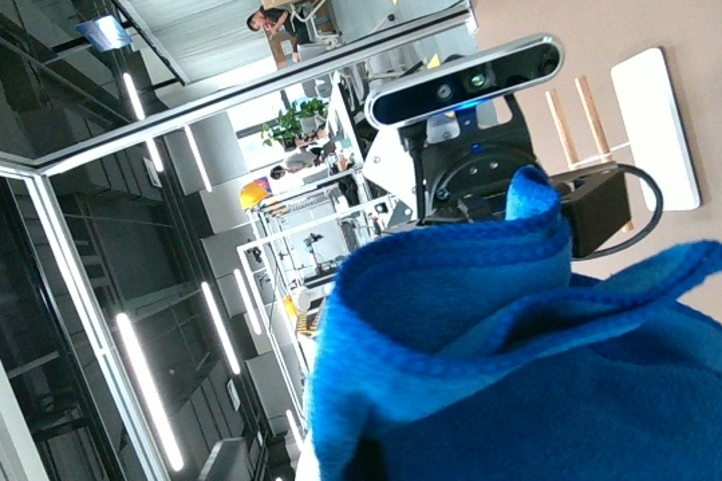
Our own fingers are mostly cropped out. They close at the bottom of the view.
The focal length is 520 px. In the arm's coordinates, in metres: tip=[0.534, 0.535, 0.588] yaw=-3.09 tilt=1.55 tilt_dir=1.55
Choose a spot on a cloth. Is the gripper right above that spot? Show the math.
Cloth: at (541, 393)
Going straight down, the gripper lands at: (699, 332)
Offset right in the image ≈ -0.003 m
Offset up in the image ≈ 0.013 m, after correcting for the viewing angle (in raw pixels, the point is below the landing spot)
Image right, in the arm's axes = (cos(yaw), sin(yaw)) = (cos(-3.09), sin(-3.09)) = (-0.999, -0.052)
Image up, in the arm's axes = (-sin(yaw), cos(yaw)) = (0.052, -0.999)
Move = offset right × image right + offset up × image up = -0.003 × (-0.999, -0.052) + 0.013 × (0.052, -0.999) = (0.004, -0.013) m
Goal = tip + move = (0.534, 0.535) + (0.004, -0.013) = (0.538, 0.522) m
Distance to move = √(0.004² + (-0.013)²) = 0.014 m
Lined up (within 0.02 m)? 0.014 < 0.02, so yes
